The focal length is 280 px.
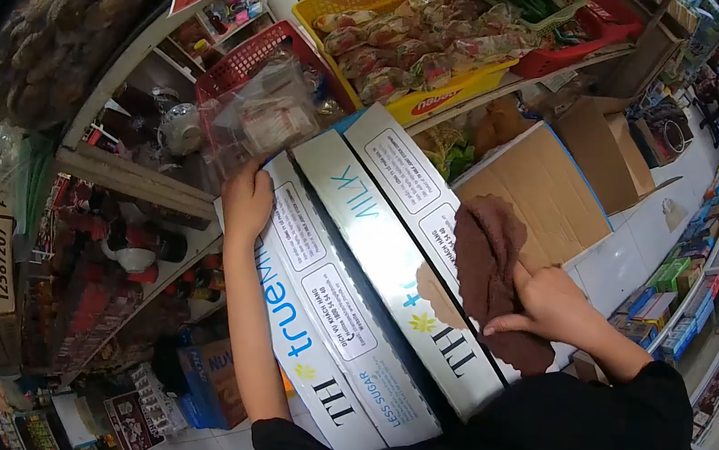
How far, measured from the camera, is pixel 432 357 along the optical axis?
27.0 cm

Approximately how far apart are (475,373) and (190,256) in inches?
21.84

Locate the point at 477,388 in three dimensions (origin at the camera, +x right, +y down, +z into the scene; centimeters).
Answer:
(12.9, 18.0, 25.2)

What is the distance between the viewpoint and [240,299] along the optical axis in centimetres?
28.6

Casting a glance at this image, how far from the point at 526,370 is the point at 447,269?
15.7 cm

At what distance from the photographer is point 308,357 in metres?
0.292

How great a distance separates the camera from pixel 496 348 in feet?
0.871

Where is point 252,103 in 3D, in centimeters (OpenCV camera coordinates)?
(-17.5, -19.7, 40.2)

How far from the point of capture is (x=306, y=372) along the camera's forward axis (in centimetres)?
28.7

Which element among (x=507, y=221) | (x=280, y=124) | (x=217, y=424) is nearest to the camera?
(x=507, y=221)

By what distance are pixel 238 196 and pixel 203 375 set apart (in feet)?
2.181

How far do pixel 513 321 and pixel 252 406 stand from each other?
0.312m

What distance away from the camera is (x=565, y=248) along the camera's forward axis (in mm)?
484

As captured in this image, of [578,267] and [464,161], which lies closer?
[464,161]

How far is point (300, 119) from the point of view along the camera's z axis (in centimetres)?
40.9

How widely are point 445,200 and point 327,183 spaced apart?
0.138m

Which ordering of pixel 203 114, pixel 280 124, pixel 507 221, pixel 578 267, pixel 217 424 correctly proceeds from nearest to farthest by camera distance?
pixel 507 221 → pixel 280 124 → pixel 203 114 → pixel 217 424 → pixel 578 267

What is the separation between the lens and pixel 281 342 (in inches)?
11.81

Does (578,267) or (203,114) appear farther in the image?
(578,267)

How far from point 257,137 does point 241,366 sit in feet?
1.068

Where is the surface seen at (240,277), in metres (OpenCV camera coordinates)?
(-0.133, 0.057, 0.291)

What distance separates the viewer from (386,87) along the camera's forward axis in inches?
13.61

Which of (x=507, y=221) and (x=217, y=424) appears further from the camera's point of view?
(x=217, y=424)
